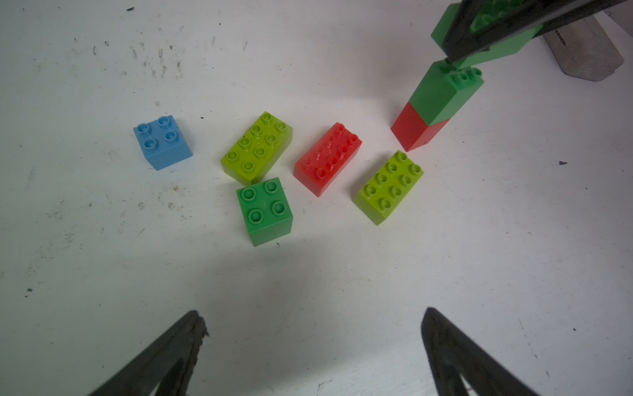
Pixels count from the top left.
> Is the short upright stem at column 435, row 107 right of the gripper or left of it?
A: right
B: left
A: right
> find the forward offset of the small blue brick at column 163, row 143 from the fingertips along the gripper's pointing direction
A: 214 millimeters
B: 118 millimeters
C: 706 millimeters
D: 389 millimeters
B: 118 millimeters
> sideways move needed to align with the green square brick at column 264, row 210?
A: 33 millimeters to the right
B: 33 millimeters to the left
B: 33 millimeters to the left
> For the short upright stem at column 435, row 107, give the up-or-down offset from the gripper's boresight in the wrist image.
A: 65 millimeters up
B: 65 millimeters down
A: 65 millimeters up
